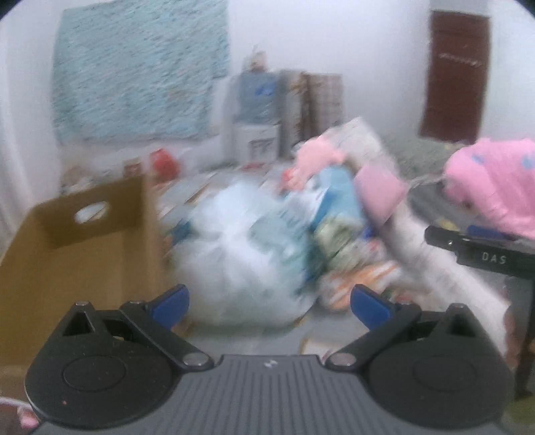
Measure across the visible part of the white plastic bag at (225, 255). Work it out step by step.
True span ≈ 19.1 cm
Edge pixels: (171, 261), (311, 248)
Span in the image = √((311 - 171)² + (261 - 248)²) = 141 px
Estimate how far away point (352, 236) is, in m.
0.35
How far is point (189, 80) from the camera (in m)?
1.51
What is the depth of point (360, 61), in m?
1.77
